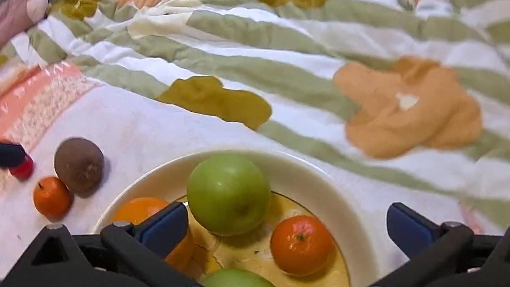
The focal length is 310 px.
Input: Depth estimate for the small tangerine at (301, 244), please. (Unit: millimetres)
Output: I'd estimate 168 millimetres.
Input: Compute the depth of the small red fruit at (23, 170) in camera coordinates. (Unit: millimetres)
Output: Approximately 258 millimetres.
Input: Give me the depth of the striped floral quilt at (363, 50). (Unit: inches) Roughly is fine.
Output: I'd say 24 inches.
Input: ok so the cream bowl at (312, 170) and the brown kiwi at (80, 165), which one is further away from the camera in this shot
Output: The farther one is the brown kiwi.
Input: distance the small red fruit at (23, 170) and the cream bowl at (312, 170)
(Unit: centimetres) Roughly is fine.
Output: I'd say 32 centimetres.
